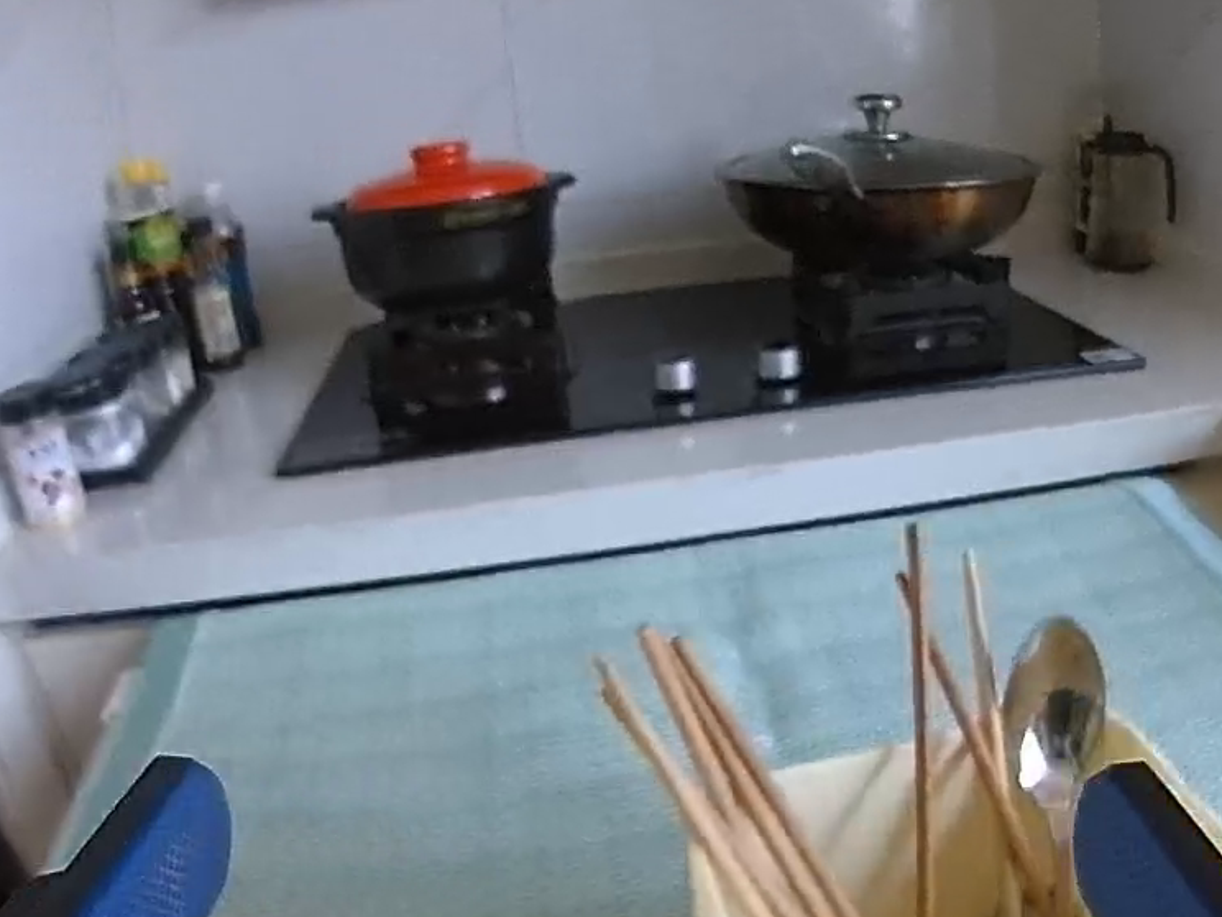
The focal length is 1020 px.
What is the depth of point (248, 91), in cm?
109.0
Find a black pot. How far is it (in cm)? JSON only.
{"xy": [485, 247], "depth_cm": 88.3}
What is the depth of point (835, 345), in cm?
94.7
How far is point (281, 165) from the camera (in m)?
1.130
